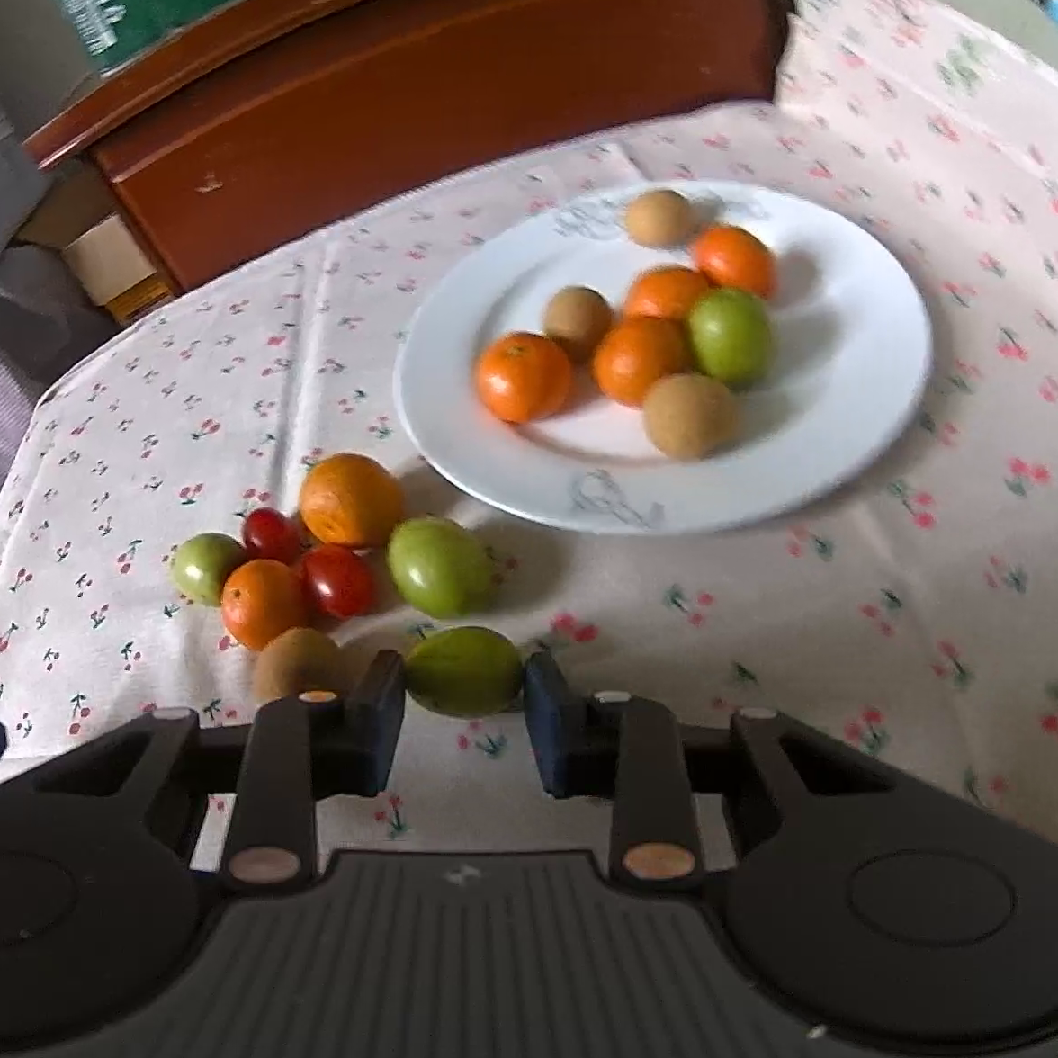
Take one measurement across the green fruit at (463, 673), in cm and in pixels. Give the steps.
Real size ≈ 2.0 cm
Opposite edges: (463, 626), (463, 717)
Apparent size = 717 − 626 = 91 px
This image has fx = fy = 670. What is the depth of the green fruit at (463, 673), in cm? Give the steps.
Distance = focal length × real size ÷ apparent size = 670 × 2.0 ÷ 91 = 14.7 cm
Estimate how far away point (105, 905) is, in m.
0.046
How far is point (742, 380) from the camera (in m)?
0.202
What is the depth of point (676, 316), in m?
0.216
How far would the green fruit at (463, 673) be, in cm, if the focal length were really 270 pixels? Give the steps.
Distance = focal length × real size ÷ apparent size = 270 × 2.0 ÷ 91 = 5.9 cm
